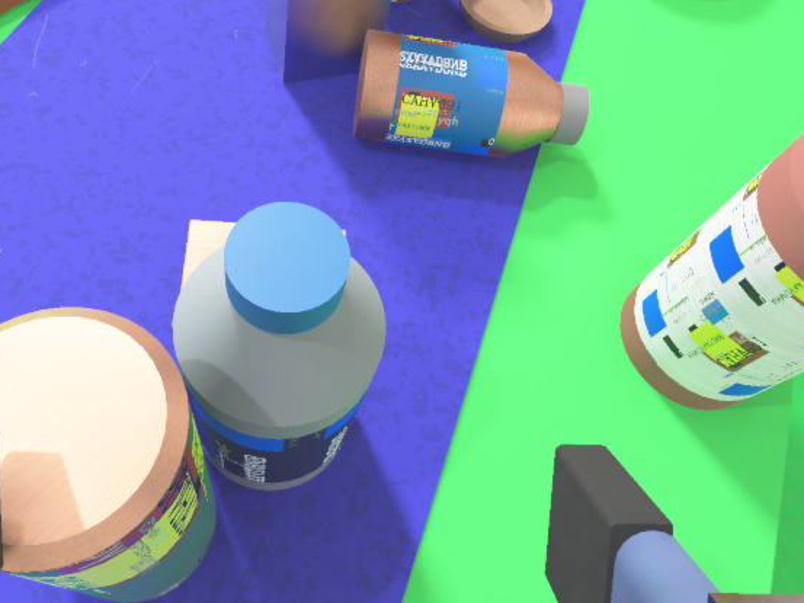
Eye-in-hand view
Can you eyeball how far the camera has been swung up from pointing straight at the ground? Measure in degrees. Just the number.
27

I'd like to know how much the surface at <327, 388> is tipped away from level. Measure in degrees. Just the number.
56

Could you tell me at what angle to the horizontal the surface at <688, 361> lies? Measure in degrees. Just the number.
90

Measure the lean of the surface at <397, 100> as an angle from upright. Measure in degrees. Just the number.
35

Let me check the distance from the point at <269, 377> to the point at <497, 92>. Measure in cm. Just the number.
19.4

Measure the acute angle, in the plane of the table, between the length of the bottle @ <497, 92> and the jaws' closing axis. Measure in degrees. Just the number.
3

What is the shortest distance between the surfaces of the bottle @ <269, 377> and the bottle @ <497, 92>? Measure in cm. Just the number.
10.2

